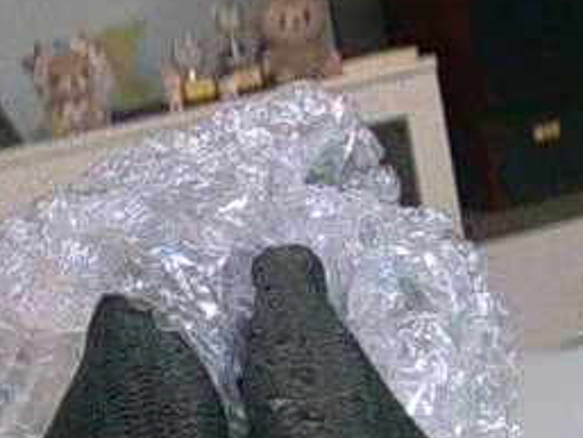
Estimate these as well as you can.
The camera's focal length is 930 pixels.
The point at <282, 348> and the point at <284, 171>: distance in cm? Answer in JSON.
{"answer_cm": 4.3}
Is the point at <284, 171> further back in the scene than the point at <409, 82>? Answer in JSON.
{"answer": false}
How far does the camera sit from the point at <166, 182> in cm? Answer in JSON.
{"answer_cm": 11.7}
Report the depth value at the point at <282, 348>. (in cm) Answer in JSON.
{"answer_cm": 8.1}
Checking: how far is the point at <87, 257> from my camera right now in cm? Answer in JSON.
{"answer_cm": 11.3}
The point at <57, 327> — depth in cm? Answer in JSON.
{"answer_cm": 11.7}
